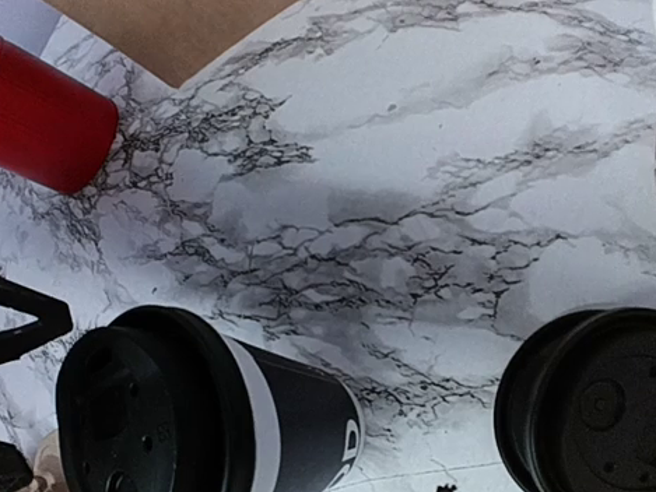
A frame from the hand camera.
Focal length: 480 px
Prompt: need distance point (420, 76) to point (130, 407)
(Unit: cm) No need to be exact. Answer in JSON.
Response: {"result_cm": 23}

Prompt: need distance point (571, 99) to point (109, 459)
(Unit: cm) No need to be exact. Answer in JSON.
Response: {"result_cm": 26}

Prompt: need distance point (582, 154) to point (406, 308)
(Unit: cm) No need to be exact. Answer in JSON.
Response: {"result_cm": 12}

Prompt: Point (283, 246) is further than point (130, 407) by how much? (Unit: cm) No need to be exact. Answer in JSON.
Response: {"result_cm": 15}

Prompt: What is the distance between the camera and point (420, 76)? (Unit: cm) No need to be exact. Answer in JSON.
Response: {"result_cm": 27}

Prompt: Could you estimate how far point (582, 154) is from the camera? (Unit: cm) No need to be exact. Answer in JSON.
Response: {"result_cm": 21}

Prompt: Point (109, 459) is less than 30 cm from camera, true? Answer in JSON.
Response: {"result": true}

Prompt: Please tell me the depth of point (571, 99) as seen from the camera. (Unit: cm) No need to be exact. Answer in JSON.
Response: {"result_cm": 22}

